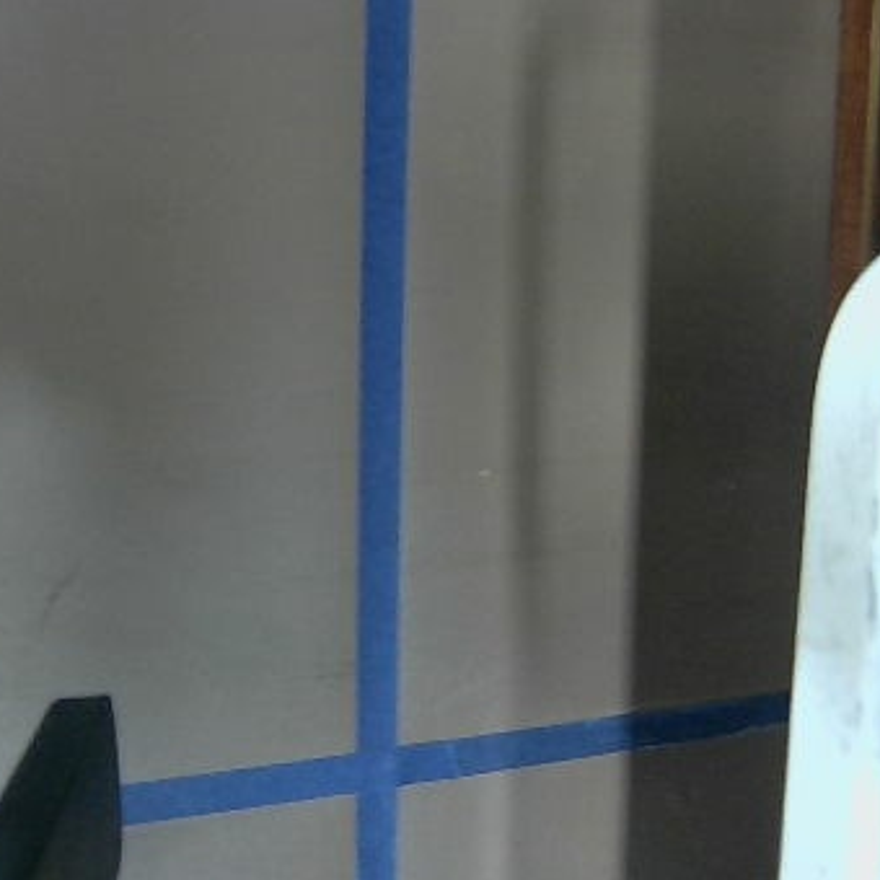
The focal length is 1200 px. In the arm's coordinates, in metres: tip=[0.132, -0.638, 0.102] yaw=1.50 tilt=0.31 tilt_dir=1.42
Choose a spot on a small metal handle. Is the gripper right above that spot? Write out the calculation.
Small metal handle: at (855, 544)
Where the gripper would land: (291, 487)
Gap right in the picture ≈ 0.030 m
Gap up in the picture ≈ 0.033 m (as if seen from straight overhead; perspective puts the point's pixel below the landing spot)
Picture right, in the arm's axes = (cos(yaw), sin(yaw)) = (cos(1.50), sin(1.50)) = (0.071, 0.997)
Picture up, in the arm's axes = (-sin(yaw), cos(yaw)) = (-0.997, 0.071)
Move = gap right · picture right + gap up · picture up = 0.030 · (0.071, 0.997) + 0.033 · (-0.997, 0.071) = (-0.031, 0.032) m
Goal = tip + move = (0.132, -0.638) + (-0.031, 0.032) = (0.101, -0.606) m
Distance to move = √((-0.031)² + 0.032²) = 0.045 m
Lined up (within 0.02 m)? 0.045 ≥ 0.02, so no
